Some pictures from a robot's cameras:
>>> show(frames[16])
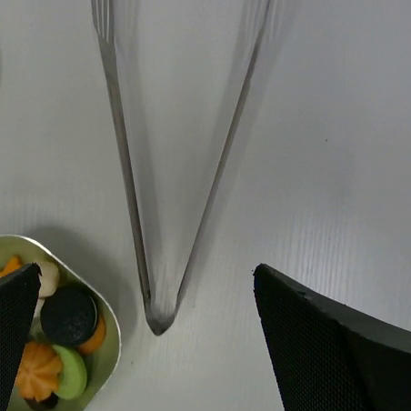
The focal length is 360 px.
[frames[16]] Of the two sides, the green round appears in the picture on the left.
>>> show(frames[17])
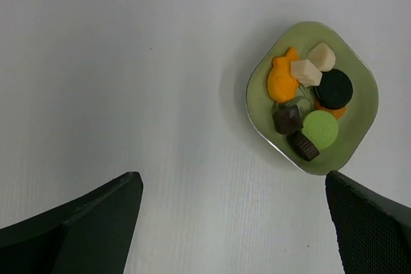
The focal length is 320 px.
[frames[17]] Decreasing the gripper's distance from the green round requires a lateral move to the right.
